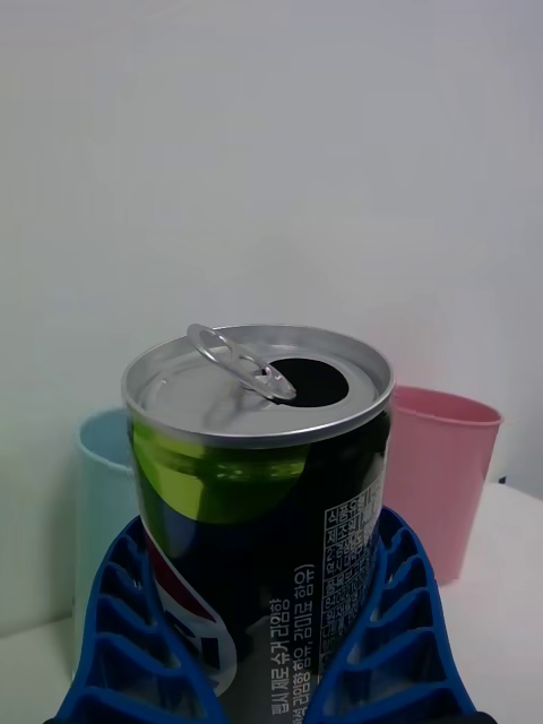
Tell me how far into the scene the spot at pixel (453, 369) sits, measured from the camera. Answer: Roughly 29 inches
Find the distance between the spot at pixel (132, 350) and the camera. Answer: Roughly 17 inches
Distance of the spot at pixel (103, 546) from the lens? Answer: Roughly 13 inches
How much is the distance from the spot at pixel (132, 350) to the spot at pixel (453, 369)? Answer: Roughly 21 inches
